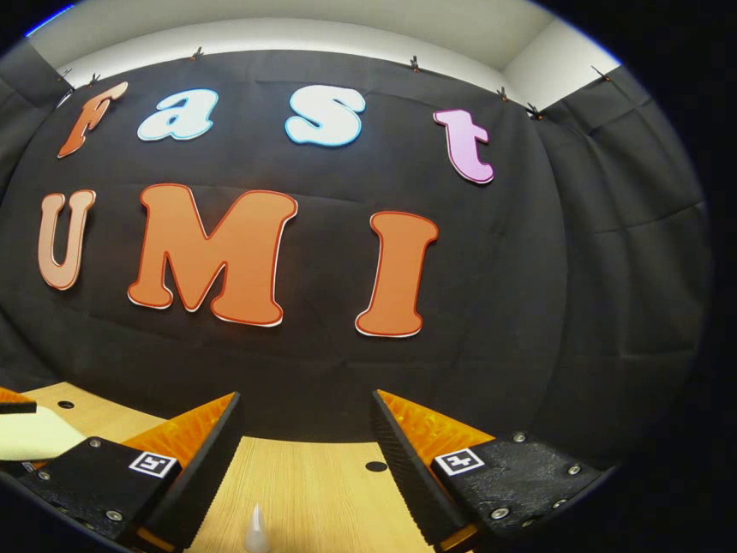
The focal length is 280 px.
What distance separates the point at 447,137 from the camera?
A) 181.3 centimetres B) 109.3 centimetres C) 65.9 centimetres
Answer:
C
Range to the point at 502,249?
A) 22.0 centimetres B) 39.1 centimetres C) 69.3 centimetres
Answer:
C
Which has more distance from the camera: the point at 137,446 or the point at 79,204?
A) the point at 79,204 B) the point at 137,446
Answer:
A
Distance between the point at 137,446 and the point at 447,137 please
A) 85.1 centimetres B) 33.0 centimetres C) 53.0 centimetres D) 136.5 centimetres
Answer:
A
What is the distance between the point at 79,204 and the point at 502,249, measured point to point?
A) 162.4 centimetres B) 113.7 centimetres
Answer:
B
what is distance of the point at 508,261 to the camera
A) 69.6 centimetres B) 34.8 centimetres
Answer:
A
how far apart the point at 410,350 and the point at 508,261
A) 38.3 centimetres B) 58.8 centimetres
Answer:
A
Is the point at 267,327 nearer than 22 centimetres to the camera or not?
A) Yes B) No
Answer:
B
